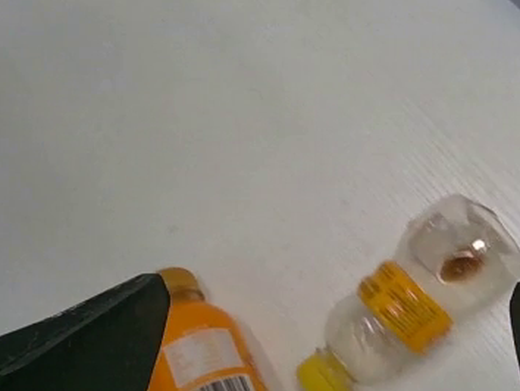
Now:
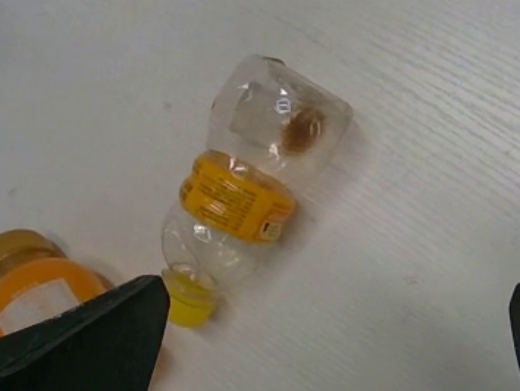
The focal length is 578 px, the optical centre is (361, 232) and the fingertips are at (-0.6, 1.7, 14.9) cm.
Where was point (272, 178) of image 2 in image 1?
[433, 300]
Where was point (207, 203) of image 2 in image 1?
[390, 307]
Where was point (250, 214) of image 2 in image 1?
[425, 328]
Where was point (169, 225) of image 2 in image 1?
[345, 315]
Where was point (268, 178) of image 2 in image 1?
[431, 299]
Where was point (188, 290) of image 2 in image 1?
[337, 374]
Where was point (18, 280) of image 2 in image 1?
[190, 318]
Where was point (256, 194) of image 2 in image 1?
[435, 313]
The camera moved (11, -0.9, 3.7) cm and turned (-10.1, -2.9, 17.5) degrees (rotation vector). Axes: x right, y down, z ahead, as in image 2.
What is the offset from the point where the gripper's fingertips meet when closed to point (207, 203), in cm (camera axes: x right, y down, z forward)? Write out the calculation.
Match in image 1: (390, 307)
Lens distortion: small
With the camera's turn undone = (390, 307) rotated by (10.1, 2.9, -17.5) degrees = (425, 190)
Disparity in x = 425 - 207 = 218 px
Pixels from centre = 425 - 361 = 64 px
Depth = (focal length * move right - pixels from centre * move ahead) / disparity = (578 * 11 - 64 * 3.7) / 218 = (6358 - 236.8) / 218 = 6121.2 / 218 = 28.1 cm
Right of the camera = (x - centre x) * depth / focal length = (207 - 361) * 28.1 / 578 = -7.5 cm
Down from the camera = (y - centre y) * depth / focal length = (203 - 232) * 28.1 / 578 = -1.4 cm
From the fingertips = (right, down, depth) - fingertips = (-7.5, -1.4, 28.1) - (-0.6, 1.7, 14.9) = (-6.9, -3.1, 13.2) cm
Is that point where the fingertips would close? no
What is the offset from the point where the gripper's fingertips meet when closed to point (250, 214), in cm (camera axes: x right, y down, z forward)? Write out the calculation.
Match in image 1: (425, 328)
Lens distortion: small
With the camera's turn undone = (425, 328) rotated by (10.1, 2.9, -17.5) degrees = (464, 199)
Disparity in x = 464 - 250 = 214 px
Pixels from centre = 464 - 361 = 103 px
Depth = (focal length * move right - pixels from centre * move ahead) / disparity = (578 * 11 - 103 * 3.7) / 214 = (6358 - 381.1) / 214 = 5976.9 / 214 = 27.9 cm
Right of the camera = (x - centre x) * depth / focal length = (250 - 361) * 27.9 / 578 = -5.4 cm
Down from the camera = (y - centre y) * depth / focal length = (214 - 232) * 27.9 / 578 = -0.9 cm
From the fingertips = (right, down, depth) - fingertips = (-5.4, -0.9, 27.9) - (-0.6, 1.7, 14.9) = (-4.8, -2.6, 13.0) cm
Is that point where the fingertips would close? no
